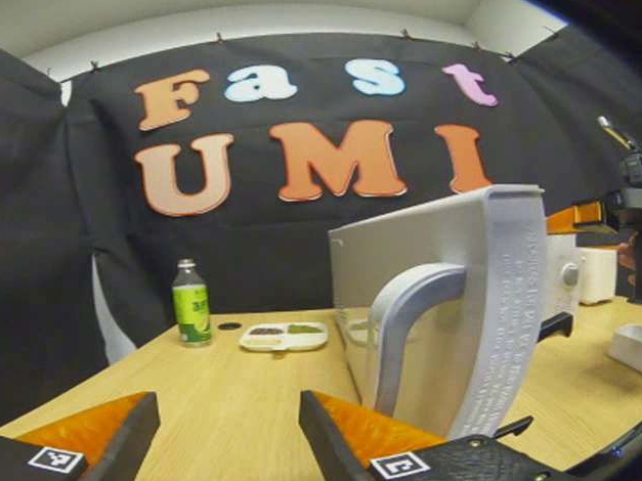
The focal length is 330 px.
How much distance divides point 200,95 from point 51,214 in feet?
2.191

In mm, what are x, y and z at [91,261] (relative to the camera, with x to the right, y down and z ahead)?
(-793, 71, 936)

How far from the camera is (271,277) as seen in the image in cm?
94.8

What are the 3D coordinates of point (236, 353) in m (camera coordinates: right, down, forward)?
(-0.146, 0.233, 0.543)

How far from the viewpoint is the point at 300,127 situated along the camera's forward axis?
3.131 ft

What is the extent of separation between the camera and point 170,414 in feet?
1.008

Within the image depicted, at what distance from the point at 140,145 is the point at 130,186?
165 millimetres

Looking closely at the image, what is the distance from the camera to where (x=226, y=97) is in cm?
94.9

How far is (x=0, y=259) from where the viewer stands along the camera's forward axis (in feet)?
1.738

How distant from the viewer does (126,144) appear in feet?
3.034

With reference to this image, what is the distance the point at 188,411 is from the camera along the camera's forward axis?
320mm

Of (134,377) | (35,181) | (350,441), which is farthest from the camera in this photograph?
(35,181)

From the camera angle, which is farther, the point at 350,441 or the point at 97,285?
the point at 97,285

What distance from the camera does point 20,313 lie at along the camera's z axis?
0.567 meters

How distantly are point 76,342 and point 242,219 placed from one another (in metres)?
0.702

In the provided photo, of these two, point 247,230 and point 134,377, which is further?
point 247,230

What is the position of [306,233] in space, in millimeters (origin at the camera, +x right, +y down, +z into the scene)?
(-41, -22, 952)

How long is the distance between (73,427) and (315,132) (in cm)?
99.6

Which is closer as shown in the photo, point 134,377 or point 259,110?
point 134,377

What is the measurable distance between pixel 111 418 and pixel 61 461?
45 millimetres

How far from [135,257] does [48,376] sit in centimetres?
53.3

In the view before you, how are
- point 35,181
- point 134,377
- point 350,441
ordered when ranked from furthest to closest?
1. point 35,181
2. point 134,377
3. point 350,441

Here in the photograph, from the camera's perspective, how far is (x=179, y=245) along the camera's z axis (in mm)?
929
